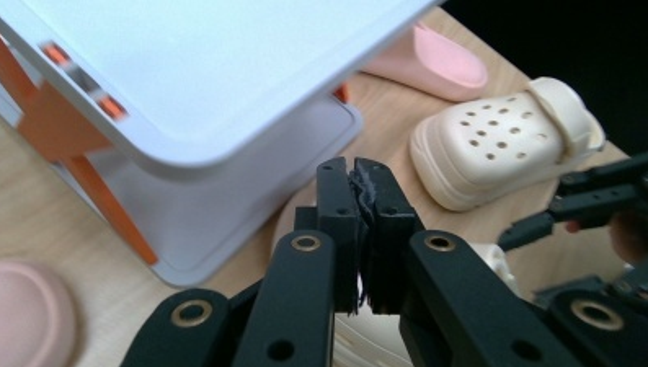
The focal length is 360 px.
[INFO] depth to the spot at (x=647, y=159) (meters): 0.23
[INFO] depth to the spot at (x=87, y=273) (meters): 0.23
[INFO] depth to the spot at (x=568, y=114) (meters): 0.33
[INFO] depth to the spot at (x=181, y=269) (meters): 0.24
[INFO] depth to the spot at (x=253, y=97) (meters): 0.13
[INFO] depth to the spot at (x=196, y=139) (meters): 0.11
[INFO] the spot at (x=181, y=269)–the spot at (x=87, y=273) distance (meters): 0.06
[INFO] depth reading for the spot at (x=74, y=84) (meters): 0.11
